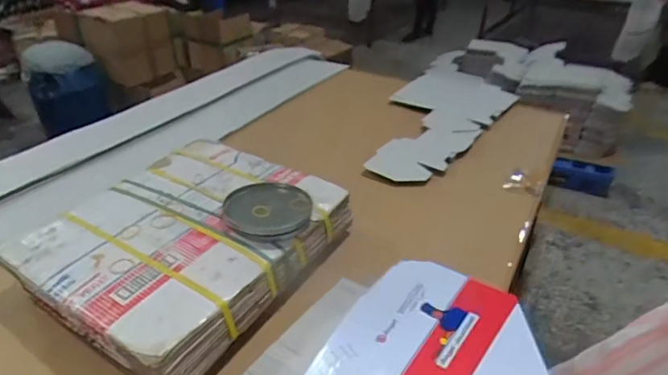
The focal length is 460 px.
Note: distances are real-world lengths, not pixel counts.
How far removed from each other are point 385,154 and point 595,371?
3.416 feet

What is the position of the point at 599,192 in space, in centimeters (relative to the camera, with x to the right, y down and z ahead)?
(126.3, 2.5, 217.7)

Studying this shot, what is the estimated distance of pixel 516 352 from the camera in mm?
349

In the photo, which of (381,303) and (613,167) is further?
(613,167)

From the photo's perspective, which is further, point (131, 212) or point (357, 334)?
point (131, 212)

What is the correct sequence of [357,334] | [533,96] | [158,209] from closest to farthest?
[357,334] < [158,209] < [533,96]

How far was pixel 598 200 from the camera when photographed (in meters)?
2.152

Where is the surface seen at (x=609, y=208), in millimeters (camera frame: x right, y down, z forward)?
(1310, 98, 2171)

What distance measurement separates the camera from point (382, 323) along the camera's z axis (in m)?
0.419

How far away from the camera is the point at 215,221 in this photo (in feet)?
2.775

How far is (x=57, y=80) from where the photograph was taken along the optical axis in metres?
2.264

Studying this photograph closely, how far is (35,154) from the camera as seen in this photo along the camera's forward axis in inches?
79.34

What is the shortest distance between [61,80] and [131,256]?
1922 millimetres

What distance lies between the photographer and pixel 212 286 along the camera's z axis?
73.0 cm

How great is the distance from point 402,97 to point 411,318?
1.261m

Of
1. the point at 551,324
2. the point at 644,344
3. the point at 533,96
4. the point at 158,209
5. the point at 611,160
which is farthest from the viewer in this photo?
the point at 533,96

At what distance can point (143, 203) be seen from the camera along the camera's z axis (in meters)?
0.904

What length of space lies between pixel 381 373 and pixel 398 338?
0.112ft

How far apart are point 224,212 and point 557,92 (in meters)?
2.218

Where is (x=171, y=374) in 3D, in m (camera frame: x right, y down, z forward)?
(-0.229, 0.263, 0.642)

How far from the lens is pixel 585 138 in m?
2.184

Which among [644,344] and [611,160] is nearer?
[644,344]

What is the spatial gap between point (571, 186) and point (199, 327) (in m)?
1.987
